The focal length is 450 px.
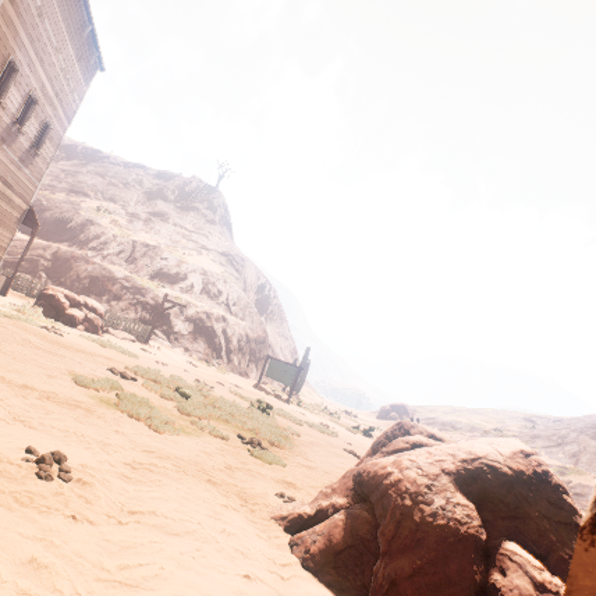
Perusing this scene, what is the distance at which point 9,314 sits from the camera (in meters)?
12.6

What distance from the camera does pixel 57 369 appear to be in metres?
8.31

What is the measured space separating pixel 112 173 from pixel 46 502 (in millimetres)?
55498

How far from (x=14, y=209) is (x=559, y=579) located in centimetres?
1900

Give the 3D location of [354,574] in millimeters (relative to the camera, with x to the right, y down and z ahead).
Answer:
(460, 2449, 4200)

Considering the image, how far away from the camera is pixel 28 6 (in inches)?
461

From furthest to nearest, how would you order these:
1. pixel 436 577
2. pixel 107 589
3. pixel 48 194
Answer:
pixel 48 194 → pixel 436 577 → pixel 107 589

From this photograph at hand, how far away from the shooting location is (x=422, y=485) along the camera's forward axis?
13.3 feet

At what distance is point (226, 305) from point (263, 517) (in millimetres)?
29868

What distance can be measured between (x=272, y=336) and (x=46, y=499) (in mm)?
48782

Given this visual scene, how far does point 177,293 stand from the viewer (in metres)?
31.6

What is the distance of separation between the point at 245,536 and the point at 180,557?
1133 mm

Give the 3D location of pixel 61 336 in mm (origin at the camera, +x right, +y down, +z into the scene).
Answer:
(-7116, 1134, 12611)

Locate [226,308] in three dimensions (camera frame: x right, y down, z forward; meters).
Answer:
(-5.79, 0.74, 34.22)

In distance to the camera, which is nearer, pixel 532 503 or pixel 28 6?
pixel 532 503

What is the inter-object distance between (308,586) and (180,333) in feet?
82.4

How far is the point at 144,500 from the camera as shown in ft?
13.5

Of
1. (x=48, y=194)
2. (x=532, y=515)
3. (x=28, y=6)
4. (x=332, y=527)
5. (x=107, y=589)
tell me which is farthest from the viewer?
(x=48, y=194)

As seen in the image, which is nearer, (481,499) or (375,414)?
(481,499)

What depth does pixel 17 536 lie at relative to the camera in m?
2.64

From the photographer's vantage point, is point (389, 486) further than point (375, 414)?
No

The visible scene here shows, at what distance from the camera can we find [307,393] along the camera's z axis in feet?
161

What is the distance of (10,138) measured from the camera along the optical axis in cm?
1373
